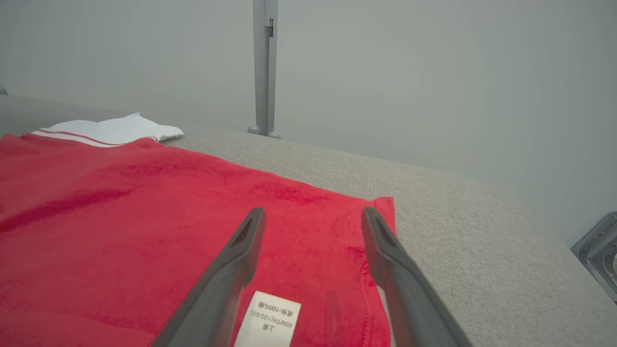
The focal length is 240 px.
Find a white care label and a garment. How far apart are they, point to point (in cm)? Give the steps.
White care label: pixel (268, 323), depth ~ 11.4 cm
Garment: pixel (123, 215), depth ~ 17.9 cm
Offset in the image plane ~ 13.1 cm
Depth offset = 17.9 - 11.4 = 6.5 cm
Total distance = sqrt(offset in the image plane**2 + depth offset**2) = sqrt(13.1**2 + 6.5**2) = 14.6 cm
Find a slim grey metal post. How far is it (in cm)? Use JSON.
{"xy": [262, 128], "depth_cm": 67.1}
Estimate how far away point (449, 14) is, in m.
0.437
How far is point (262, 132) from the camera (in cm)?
67.6
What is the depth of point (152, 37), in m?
0.584
